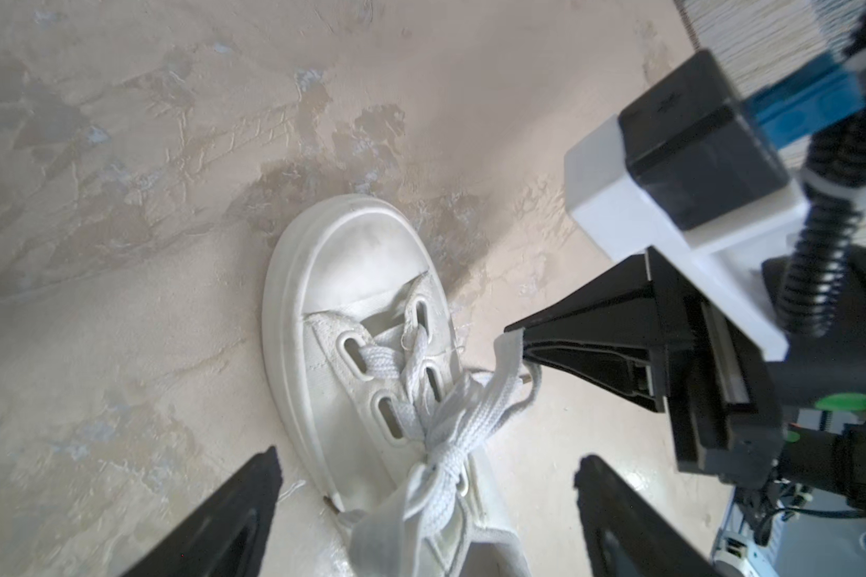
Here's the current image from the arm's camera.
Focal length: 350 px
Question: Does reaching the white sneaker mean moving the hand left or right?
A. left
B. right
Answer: A

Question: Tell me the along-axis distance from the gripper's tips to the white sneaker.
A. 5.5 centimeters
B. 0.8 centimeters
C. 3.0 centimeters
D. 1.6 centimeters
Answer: A

